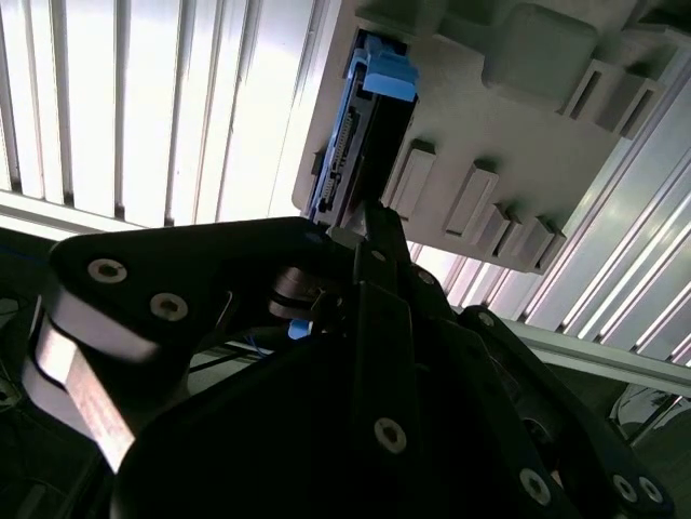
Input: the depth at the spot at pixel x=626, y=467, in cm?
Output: Depth: 8.7 cm.
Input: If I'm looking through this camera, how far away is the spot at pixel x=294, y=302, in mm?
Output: The depth is 112 mm.
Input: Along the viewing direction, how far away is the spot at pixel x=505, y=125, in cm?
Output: 28.8 cm from the camera.
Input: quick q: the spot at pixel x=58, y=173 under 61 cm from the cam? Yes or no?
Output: yes
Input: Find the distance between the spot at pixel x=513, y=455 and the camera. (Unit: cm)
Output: The spot at pixel x=513, y=455 sits about 7.0 cm away.
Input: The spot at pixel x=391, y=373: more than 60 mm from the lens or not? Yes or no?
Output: yes
